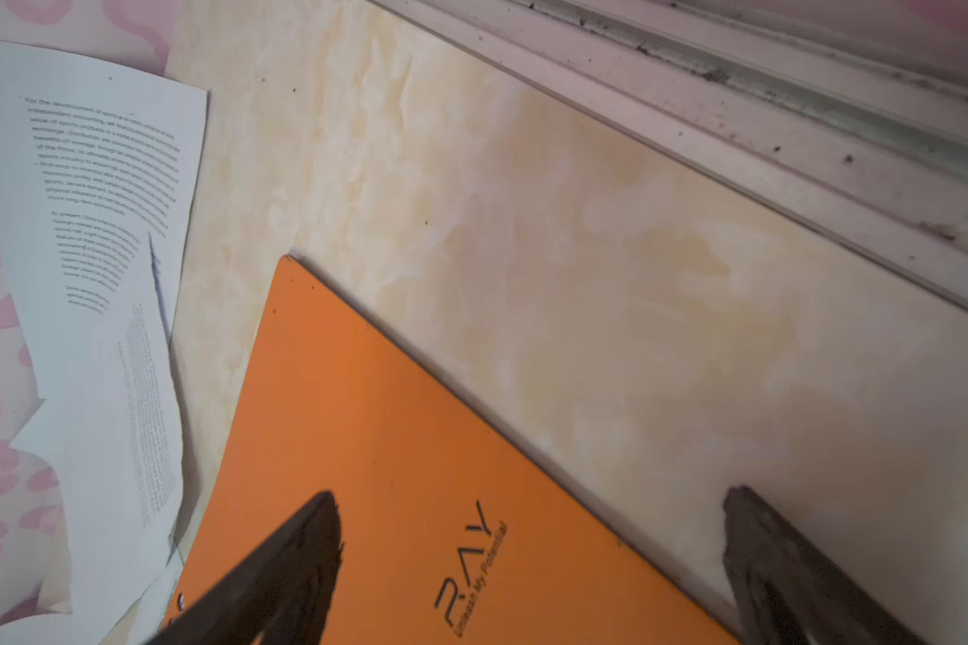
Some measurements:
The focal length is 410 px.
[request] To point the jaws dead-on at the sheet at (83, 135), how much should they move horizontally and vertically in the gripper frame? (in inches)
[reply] left 13.5 and up 1.5
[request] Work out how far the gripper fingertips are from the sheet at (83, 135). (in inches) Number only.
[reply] 17.3
